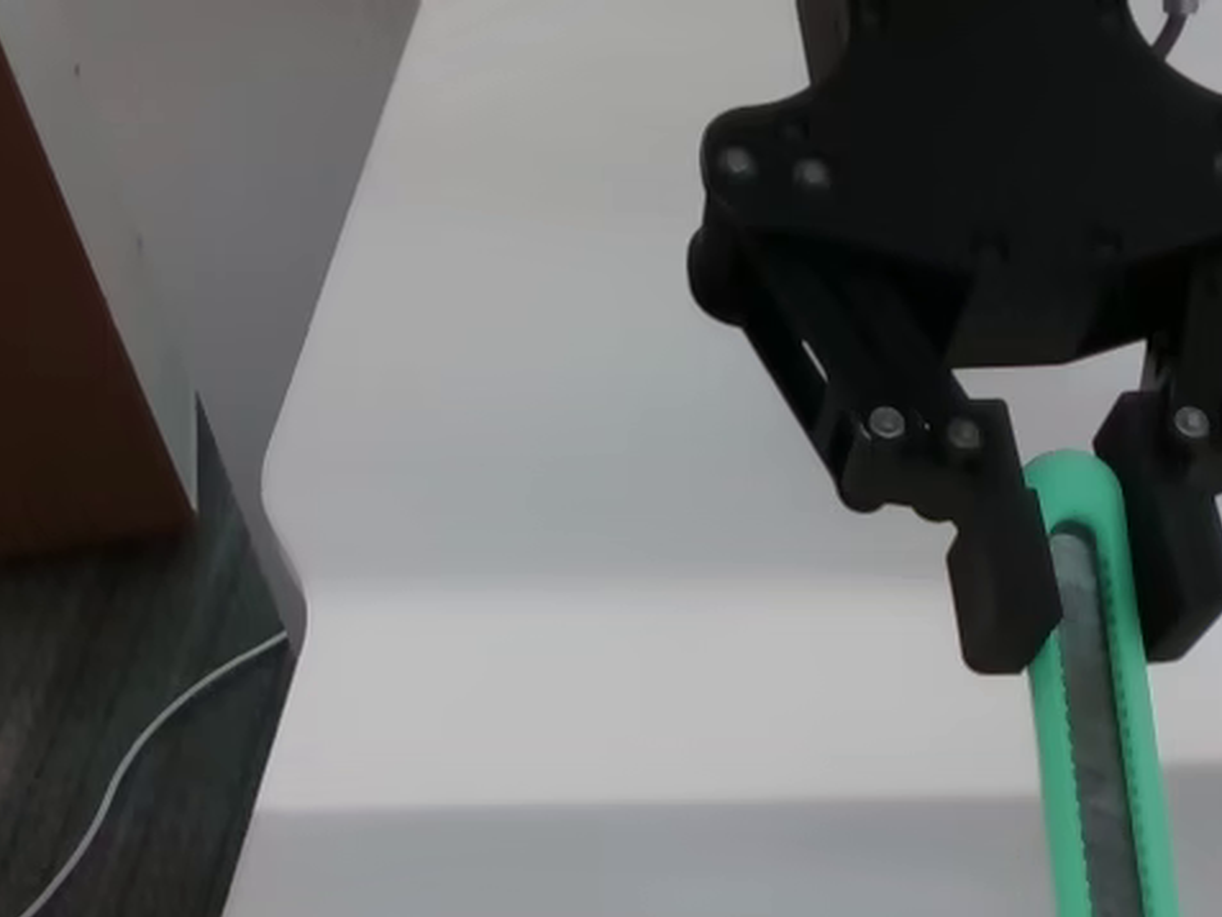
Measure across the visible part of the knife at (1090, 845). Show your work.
True span ≈ 1.5 cm
Opposite edges: (1048, 850), (1170, 836)
Span in pixels = sqrt((1170 - 1048)^2 + (850 - 836)^2) = 123 px
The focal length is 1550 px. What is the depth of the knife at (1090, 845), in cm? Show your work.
Depth = focal length * true span / span in pixels = 1550 * 1.5 / 123 = 18.9 cm
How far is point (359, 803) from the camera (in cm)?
35.0
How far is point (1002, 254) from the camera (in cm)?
20.1
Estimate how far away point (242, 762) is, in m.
1.230
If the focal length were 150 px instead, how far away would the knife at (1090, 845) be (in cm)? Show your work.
Depth = focal length * true span / span in pixels = 150 * 1.5 / 123 = 1.8 cm
